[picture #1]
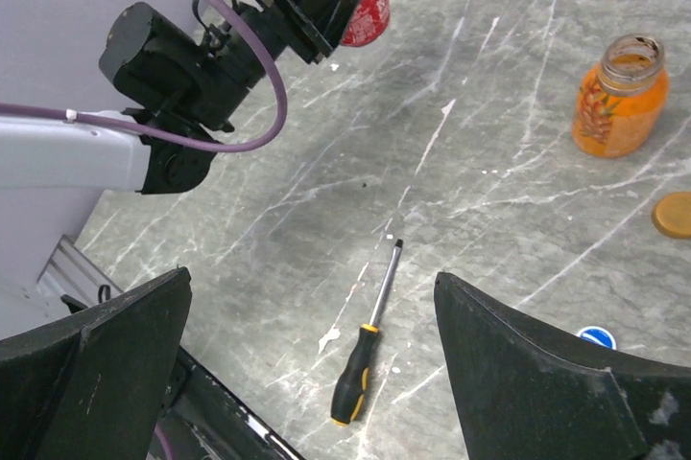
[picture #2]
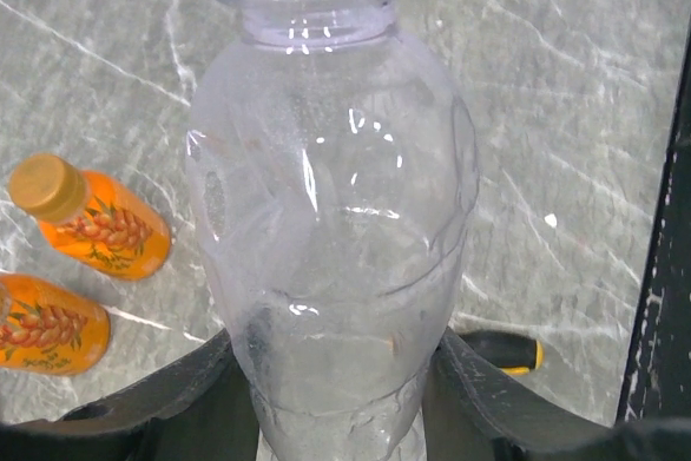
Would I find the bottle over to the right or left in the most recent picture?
left

